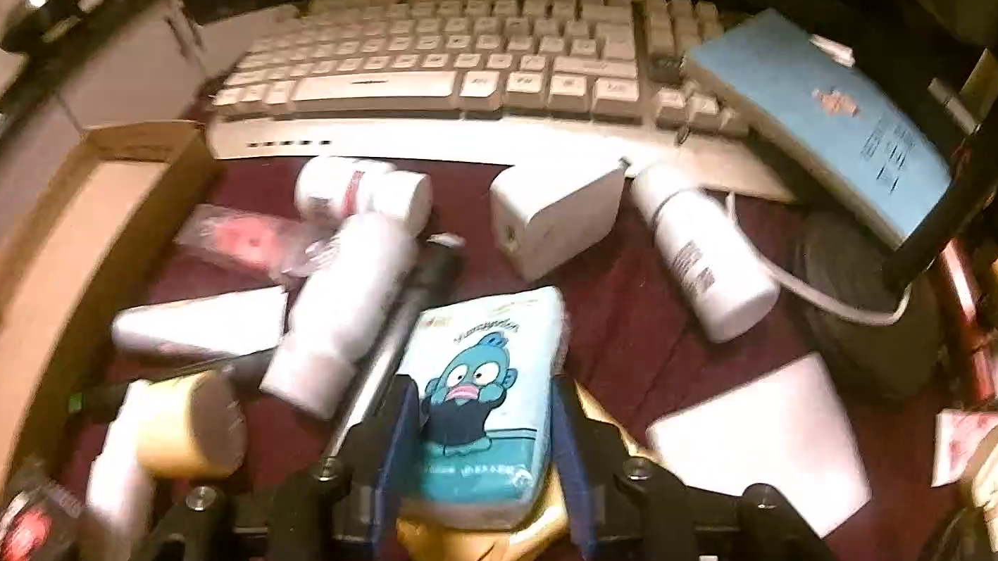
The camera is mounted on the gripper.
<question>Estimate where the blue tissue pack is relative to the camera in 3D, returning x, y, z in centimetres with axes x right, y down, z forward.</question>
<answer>(0.1, 3.3, 11.5)</answer>
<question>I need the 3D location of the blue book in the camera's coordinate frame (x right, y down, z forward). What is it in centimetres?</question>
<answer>(18.4, -8.6, 16.8)</answer>
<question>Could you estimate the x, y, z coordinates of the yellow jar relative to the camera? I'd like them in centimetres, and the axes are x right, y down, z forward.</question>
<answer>(-9.9, 5.1, 11.8)</answer>
